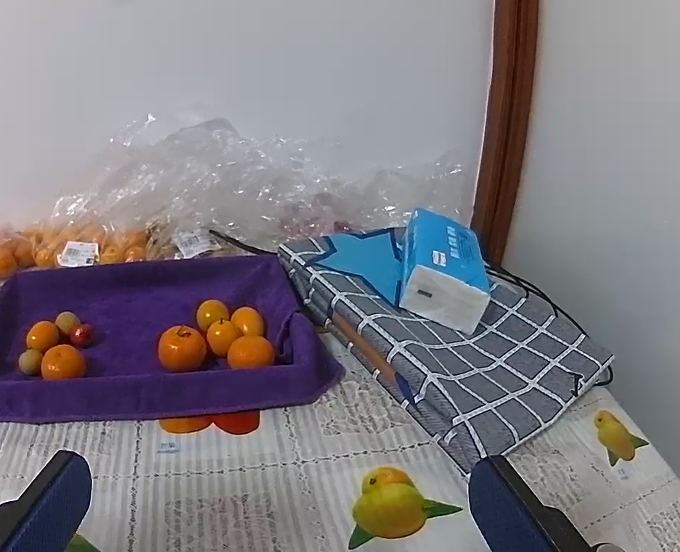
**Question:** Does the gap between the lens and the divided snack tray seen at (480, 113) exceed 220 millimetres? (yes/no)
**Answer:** not in the image

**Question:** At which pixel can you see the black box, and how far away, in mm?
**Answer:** not in the image

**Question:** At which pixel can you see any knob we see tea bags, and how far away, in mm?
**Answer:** not found

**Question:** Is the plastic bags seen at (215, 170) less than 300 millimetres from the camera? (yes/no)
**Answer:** no

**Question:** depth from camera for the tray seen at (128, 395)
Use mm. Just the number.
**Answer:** 311

